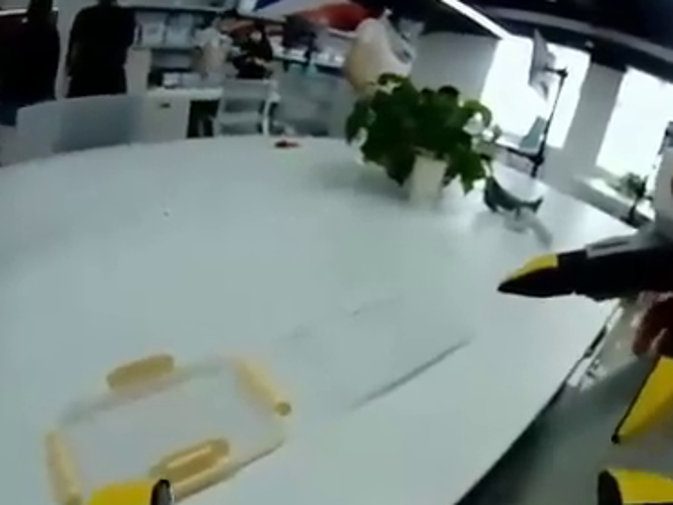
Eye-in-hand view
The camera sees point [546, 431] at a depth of 310 mm.
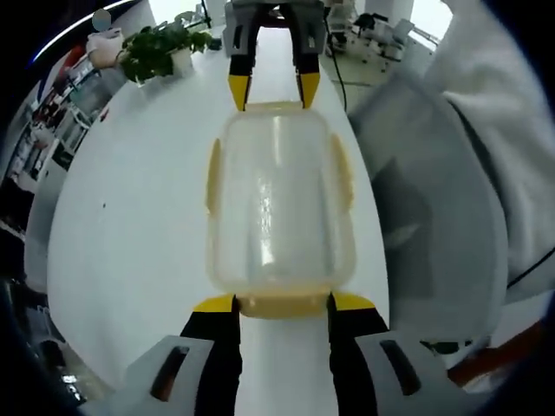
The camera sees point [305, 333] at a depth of 208 mm.
